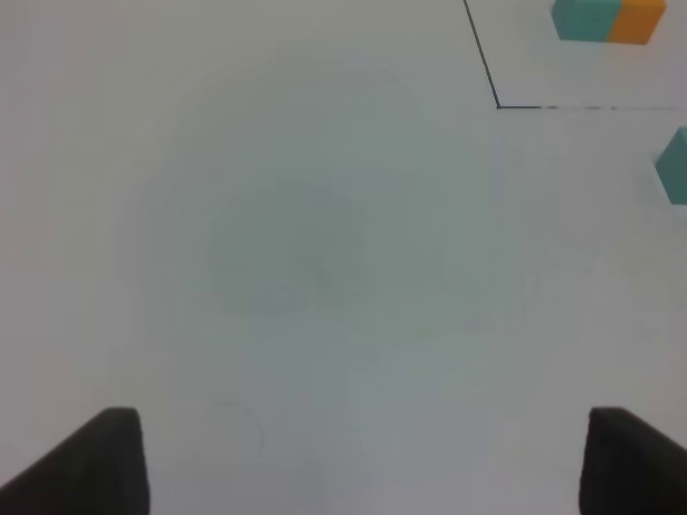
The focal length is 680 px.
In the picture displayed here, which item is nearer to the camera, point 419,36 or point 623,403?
point 623,403

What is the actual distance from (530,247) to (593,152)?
10.2 centimetres

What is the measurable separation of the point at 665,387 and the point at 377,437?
163 mm

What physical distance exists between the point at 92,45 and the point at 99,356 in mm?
262

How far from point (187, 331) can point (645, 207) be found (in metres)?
0.30

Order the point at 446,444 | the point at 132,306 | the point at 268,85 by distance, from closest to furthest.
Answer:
the point at 446,444, the point at 132,306, the point at 268,85

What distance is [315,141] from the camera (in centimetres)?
47.0

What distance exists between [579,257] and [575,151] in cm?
9.2

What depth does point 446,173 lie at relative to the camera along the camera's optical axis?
18.11 inches

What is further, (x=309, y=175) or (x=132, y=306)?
(x=309, y=175)

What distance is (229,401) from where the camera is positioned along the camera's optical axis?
35.9 cm

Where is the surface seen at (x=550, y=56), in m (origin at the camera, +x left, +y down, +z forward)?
(-0.162, -0.157, 0.535)

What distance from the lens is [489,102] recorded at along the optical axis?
502mm

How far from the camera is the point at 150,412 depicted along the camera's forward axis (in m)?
0.35

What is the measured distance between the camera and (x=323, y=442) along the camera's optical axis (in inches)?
13.74

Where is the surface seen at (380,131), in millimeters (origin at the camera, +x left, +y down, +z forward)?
(-26, -89, 479)

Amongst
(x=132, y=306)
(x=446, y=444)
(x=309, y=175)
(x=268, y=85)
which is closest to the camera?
(x=446, y=444)

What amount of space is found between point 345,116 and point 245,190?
9.7 cm

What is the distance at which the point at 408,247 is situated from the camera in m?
0.42

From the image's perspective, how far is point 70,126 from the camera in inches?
18.27

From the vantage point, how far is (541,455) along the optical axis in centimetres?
35.2

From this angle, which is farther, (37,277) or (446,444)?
(37,277)

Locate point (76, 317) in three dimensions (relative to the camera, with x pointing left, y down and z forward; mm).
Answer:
(149, 34, 382)
